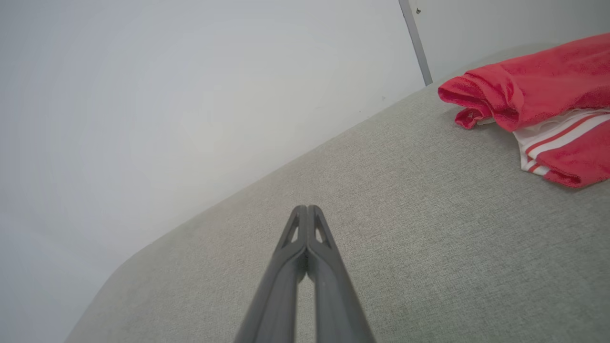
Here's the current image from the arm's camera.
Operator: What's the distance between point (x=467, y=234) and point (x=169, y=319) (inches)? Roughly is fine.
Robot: Approximately 14 in
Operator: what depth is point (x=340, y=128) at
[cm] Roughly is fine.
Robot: Approximately 62 cm
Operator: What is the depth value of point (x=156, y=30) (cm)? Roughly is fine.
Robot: Approximately 49 cm
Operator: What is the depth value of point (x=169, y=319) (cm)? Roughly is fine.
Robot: Approximately 29 cm
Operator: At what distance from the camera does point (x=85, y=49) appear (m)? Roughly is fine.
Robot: Approximately 0.48 m
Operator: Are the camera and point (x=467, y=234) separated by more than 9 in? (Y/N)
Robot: N
